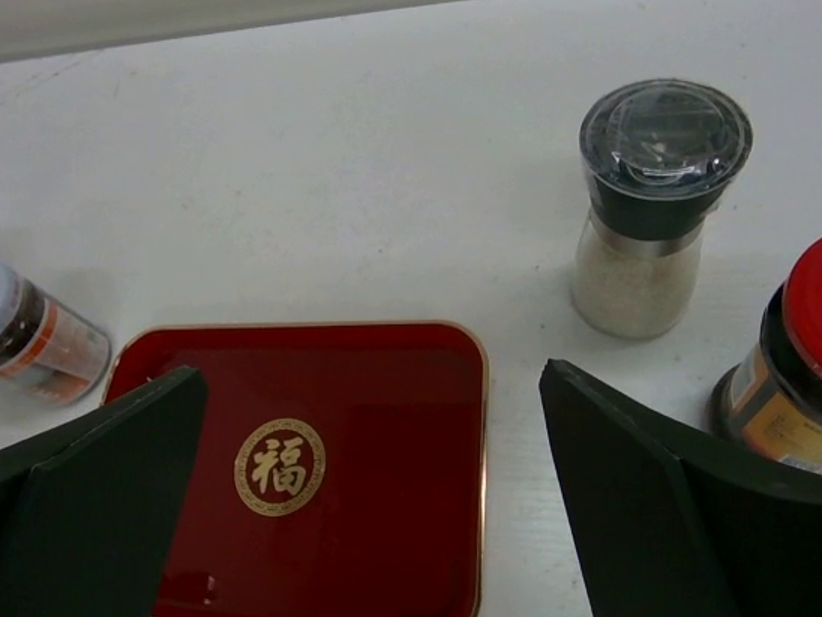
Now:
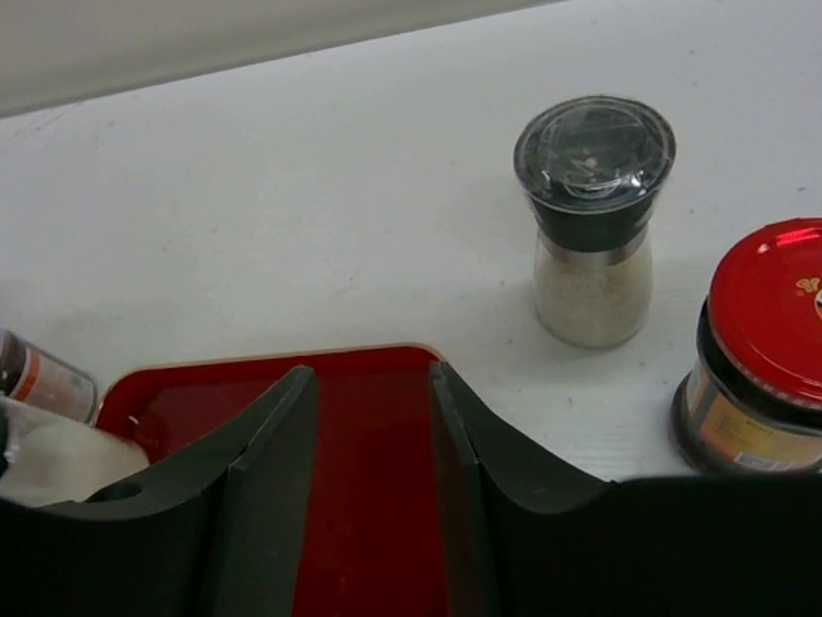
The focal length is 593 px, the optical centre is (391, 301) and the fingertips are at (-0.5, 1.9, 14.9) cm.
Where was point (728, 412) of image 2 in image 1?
[784, 412]
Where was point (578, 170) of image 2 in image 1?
[648, 154]
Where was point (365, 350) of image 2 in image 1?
[391, 325]
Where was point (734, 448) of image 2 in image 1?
[780, 449]
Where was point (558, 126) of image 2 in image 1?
[629, 107]
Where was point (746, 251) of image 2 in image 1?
out of view
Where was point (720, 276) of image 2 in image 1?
[800, 271]
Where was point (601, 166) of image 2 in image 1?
[671, 151]
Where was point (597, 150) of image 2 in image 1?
[669, 136]
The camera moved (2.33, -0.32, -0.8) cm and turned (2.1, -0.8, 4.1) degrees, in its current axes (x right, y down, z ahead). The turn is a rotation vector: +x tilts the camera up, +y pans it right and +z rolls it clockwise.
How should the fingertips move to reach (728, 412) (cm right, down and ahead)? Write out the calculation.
Match in image 1: (784, 412)
Lens distortion: small
Without the rotation = (784, 412) rotated by (-2.1, 0.8, -4.1) degrees = (807, 407)
Shift in x = 807 - 728 = 79 px
Pixels from centre = 807 - 391 = 416 px
Depth = (focal length · move right - pixels from centre · move ahead) / shift = (593 · 2.33 - 416 · (-0.8)) / 79 = (1381.69 - (-332.8)) / 79 = 1714.49 / 79 = 21.7 cm
Right of the camera = (x - centre x) · depth / focal length = (728 - 391) · 21.7 / 593 = 12.3 cm
Down from the camera = (y - centre y) · depth / focal length = (412 - 301) · 21.7 / 593 = 4.1 cm
From the fingertips = (right, down, depth) - fingertips = (12.3, 4.1, 21.7) - (-0.5, 1.9, 14.9) = (12.8, 2.2, 6.8) cm
Between the fingers? no
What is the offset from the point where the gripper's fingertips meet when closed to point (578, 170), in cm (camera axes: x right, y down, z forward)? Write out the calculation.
Match in image 1: (648, 154)
Lens distortion: small
Without the rotation = (648, 154) rotated by (-2.1, 0.8, -4.1) degrees = (645, 158)
Shift in x = 645 - 578 = 67 px
Pixels from centre = 645 - 391 = 254 px
Depth = (focal length · move right - pixels from centre · move ahead) / shift = (593 · 2.33 - 254 · (-0.8)) / 67 = (1381.69 - (-203.2)) / 67 = 1584.89 / 67 = 23.7 cm
Right of the camera = (x - centre x) · depth / focal length = (578 - 391) · 23.7 / 593 = 7.5 cm
Down from the camera = (y - centre y) · depth / focal length = (170 - 301) · 23.7 / 593 = -5.2 cm
From the fingertips = (right, down, depth) - fingertips = (7.5, -5.2, 23.7) - (-0.5, 1.9, 14.9) = (8.0, -7.1, 8.8) cm
Between the fingers? no
